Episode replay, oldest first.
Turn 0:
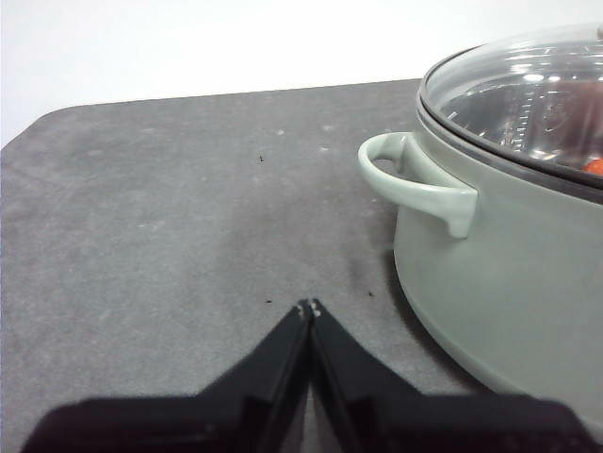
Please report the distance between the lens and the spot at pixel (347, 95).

69.1 cm

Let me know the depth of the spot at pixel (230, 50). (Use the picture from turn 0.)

70.2 cm

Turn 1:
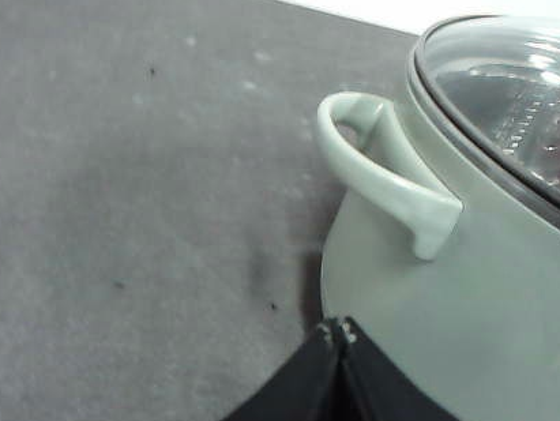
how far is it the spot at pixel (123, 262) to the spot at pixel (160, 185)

7.2 cm

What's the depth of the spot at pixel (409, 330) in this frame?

21.4 cm

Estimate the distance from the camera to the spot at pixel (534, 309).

17.7 cm

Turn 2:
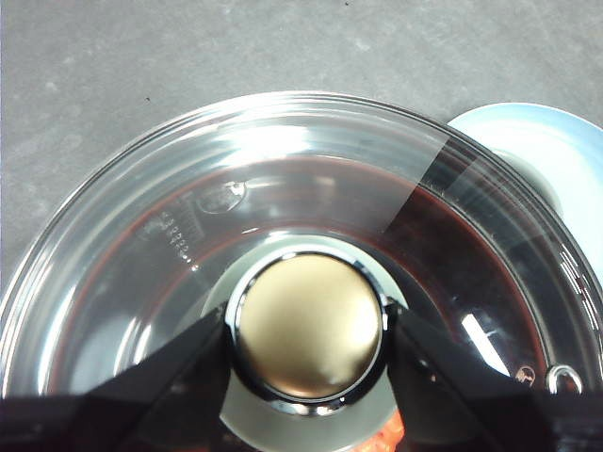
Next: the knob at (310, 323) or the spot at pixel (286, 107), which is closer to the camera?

the knob at (310, 323)

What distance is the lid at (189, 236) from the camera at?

20.6 cm

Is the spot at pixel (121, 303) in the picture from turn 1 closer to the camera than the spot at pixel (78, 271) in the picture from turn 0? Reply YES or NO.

YES

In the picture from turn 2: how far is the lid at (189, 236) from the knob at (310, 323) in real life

11.6 cm

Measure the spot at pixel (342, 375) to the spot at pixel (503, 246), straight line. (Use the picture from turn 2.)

12.3 cm

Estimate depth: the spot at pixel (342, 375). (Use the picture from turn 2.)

10.4 cm

